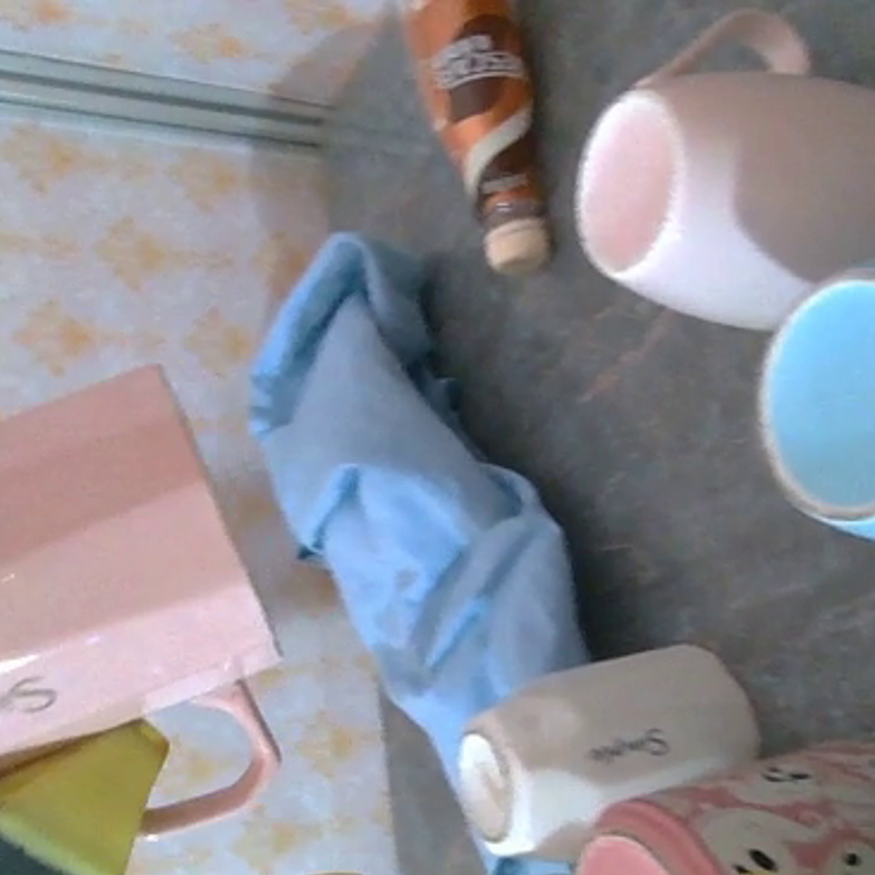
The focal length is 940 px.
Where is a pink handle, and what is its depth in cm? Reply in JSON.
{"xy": [775, 49], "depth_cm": 32.8}
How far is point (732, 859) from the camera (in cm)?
26.2
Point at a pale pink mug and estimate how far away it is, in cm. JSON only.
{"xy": [735, 190], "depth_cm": 26.1}
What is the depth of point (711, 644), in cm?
42.0
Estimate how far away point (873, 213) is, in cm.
28.2
